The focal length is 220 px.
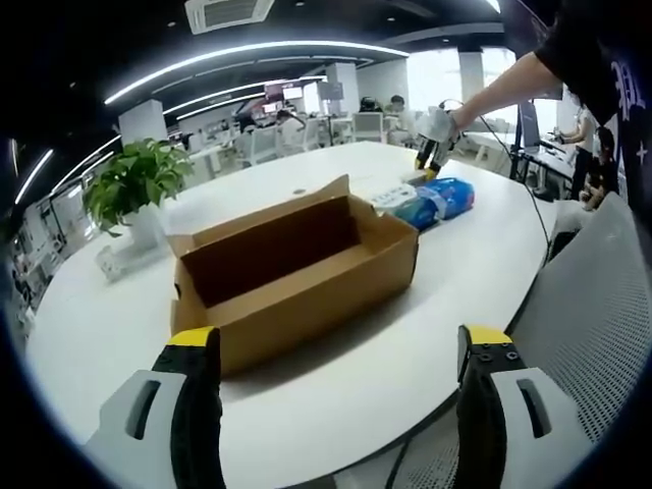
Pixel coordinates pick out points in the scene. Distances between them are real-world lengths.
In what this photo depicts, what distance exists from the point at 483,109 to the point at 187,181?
130.45 inches

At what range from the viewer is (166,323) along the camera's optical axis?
0.832 feet

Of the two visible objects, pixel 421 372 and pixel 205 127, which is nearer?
pixel 421 372

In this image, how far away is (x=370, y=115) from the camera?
2776mm

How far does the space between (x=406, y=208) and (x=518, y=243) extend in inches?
10.12

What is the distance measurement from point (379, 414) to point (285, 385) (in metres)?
0.10

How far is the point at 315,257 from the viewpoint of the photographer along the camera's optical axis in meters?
0.36

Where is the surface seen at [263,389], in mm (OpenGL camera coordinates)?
(-77, -165, -182)

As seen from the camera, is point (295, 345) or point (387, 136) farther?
point (387, 136)

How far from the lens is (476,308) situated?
0.771 ft

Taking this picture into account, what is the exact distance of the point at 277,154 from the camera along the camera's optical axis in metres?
2.68

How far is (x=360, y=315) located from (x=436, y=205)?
27.3 centimetres

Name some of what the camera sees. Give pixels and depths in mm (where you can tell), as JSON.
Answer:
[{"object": "grey mesh chair", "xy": [601, 307]}, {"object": "white table", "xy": [345, 402], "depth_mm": 168}, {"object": "open brown shoe box", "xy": [295, 272], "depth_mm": 338}, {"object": "potted plant", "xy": [134, 183]}]

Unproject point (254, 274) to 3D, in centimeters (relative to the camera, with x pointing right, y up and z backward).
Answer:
(-12.4, -5.8, -31.5)

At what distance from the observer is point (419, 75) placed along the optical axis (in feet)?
13.81

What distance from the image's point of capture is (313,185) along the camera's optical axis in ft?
2.16

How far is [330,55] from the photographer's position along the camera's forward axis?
171.03 inches

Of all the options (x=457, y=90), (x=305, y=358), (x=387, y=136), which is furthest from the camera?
(x=457, y=90)
